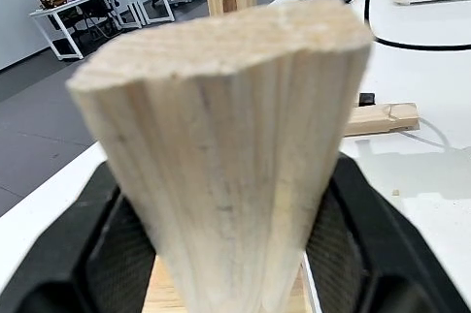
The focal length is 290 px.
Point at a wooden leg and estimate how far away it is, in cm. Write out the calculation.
Pixel: (231, 188)
Opposite edges: (143, 222), (350, 110)
Span in pixels = sqrt((350 - 143)^2 + (222 - 110)^2) = 235 px
Real span: about 5.2 cm
Depth = focal length * real span / span in pixels = 290 * 5.2 / 235 = 6.4 cm
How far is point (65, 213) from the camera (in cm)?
6.1
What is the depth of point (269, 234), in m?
0.073
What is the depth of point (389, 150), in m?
0.333
